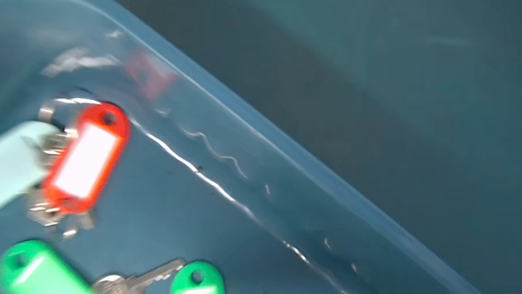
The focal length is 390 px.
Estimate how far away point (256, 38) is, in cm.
20.0
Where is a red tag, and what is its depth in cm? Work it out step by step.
Location: (73, 186)
Endpoints: (60, 212), (115, 106)
Size in the image = √((115 − 60)² + (212 − 106)²) = 119 px
Real size ≈ 5.0 cm
Distance = focal length × real size ÷ size in the image = 390 × 5.0 ÷ 119 = 16.4 cm
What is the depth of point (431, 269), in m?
0.133
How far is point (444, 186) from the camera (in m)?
0.197
